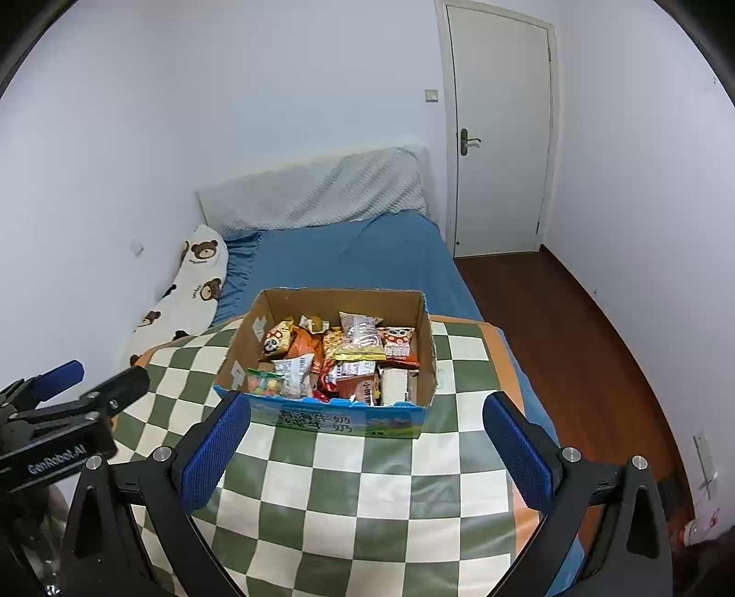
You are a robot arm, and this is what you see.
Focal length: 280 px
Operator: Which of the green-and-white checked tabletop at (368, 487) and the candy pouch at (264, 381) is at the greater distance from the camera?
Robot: The candy pouch
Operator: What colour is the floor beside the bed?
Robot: The floor is a dark reddish brown.
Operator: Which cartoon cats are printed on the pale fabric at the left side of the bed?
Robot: They are bears, not cats.
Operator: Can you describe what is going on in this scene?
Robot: An open box filled with assorted packets sits on a checked surface, with a bed behind it in a small room with pale walls. Dark gripper parts with blue pads reach in from the lower edges of the view, and a closed door stands at the back.
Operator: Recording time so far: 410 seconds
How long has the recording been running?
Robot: 410 seconds.
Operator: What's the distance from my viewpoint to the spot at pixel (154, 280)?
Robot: 1.21 metres
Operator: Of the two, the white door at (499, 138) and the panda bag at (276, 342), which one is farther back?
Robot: The white door
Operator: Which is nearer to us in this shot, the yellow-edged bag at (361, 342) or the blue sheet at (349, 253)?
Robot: The yellow-edged bag
